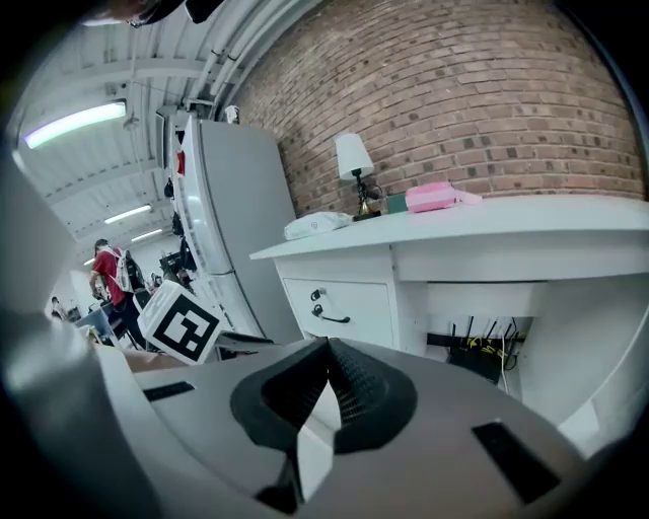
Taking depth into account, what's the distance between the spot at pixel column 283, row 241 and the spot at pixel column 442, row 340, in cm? 109.2
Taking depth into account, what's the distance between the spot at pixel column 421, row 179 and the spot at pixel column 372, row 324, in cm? 65.6
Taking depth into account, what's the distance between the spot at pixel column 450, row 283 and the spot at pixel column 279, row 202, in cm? 100.7
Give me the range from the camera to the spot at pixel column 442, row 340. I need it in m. 0.662
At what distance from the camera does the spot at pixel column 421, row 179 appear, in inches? 22.7
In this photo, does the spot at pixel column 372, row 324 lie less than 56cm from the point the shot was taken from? yes
